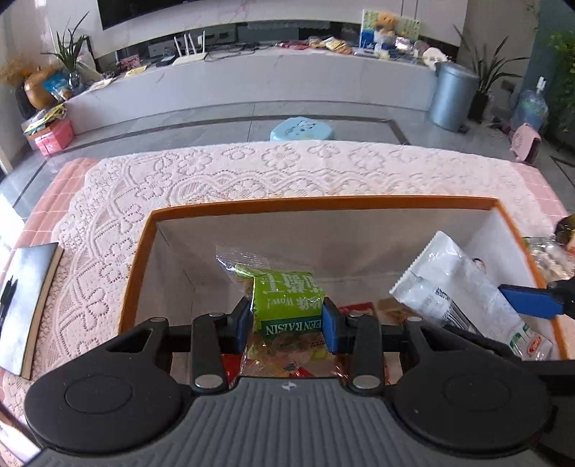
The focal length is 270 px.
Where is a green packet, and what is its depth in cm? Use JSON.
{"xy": [286, 300], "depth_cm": 13.0}
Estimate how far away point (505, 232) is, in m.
0.17
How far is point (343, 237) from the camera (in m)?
0.22
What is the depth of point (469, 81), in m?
1.03
